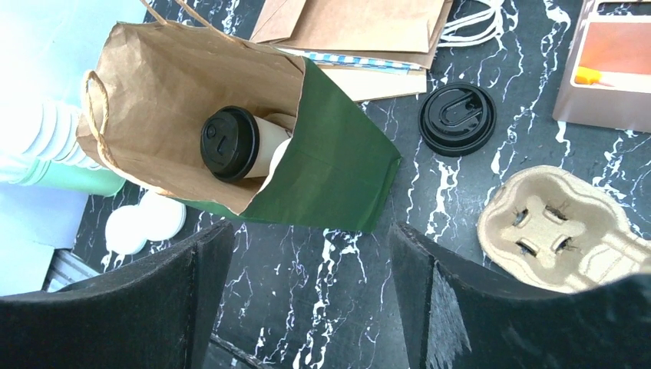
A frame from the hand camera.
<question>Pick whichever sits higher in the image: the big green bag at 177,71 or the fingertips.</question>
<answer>The big green bag at 177,71.</answer>
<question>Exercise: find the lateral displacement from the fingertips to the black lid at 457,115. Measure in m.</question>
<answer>0.166 m right.</answer>
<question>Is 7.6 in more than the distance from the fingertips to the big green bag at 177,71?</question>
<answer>No.</answer>
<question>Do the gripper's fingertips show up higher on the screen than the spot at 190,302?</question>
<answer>Yes.</answer>
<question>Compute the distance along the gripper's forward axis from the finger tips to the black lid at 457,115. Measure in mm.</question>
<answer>232 mm.</answer>
